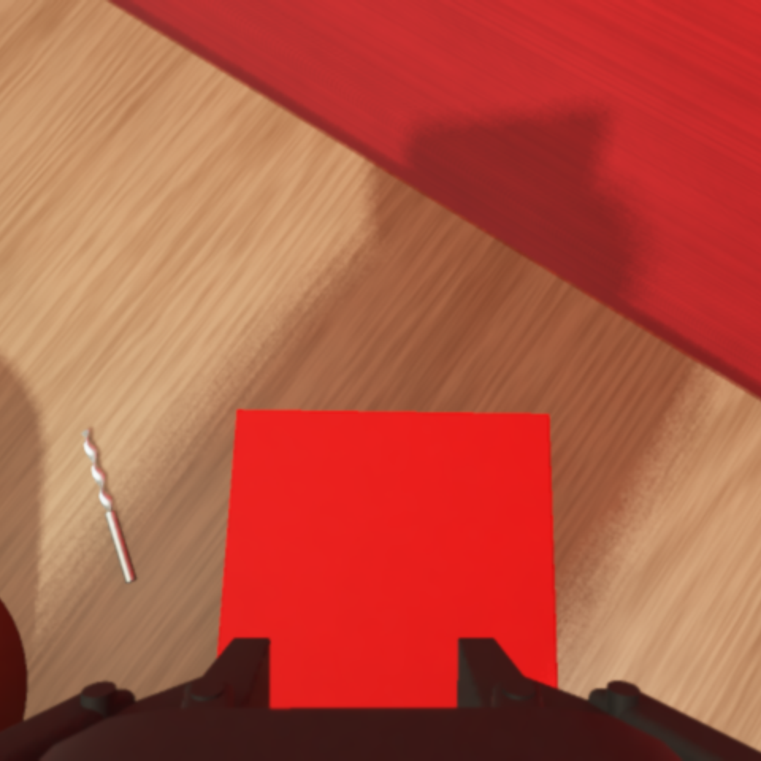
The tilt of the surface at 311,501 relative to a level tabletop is 0°.
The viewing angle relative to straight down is 14°.
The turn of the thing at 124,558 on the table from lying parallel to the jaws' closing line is 67°.
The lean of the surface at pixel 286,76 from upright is 0°.
